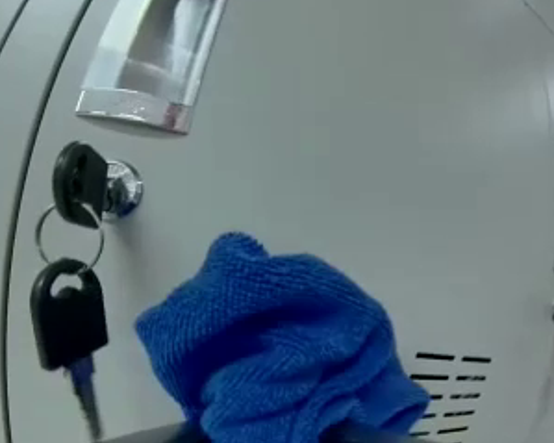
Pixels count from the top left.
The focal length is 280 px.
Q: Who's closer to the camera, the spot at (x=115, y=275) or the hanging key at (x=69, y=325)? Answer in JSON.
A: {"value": "hanging key at (x=69, y=325)"}
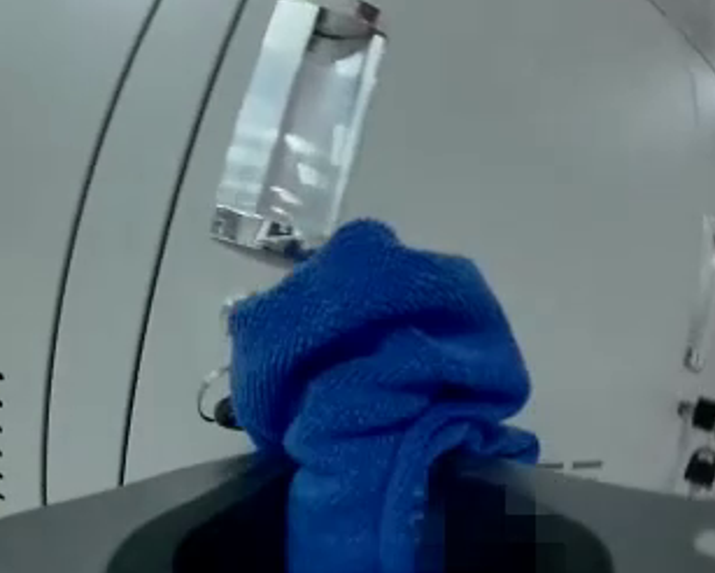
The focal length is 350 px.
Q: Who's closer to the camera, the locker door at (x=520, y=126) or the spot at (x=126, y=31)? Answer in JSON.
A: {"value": "spot at (x=126, y=31)"}
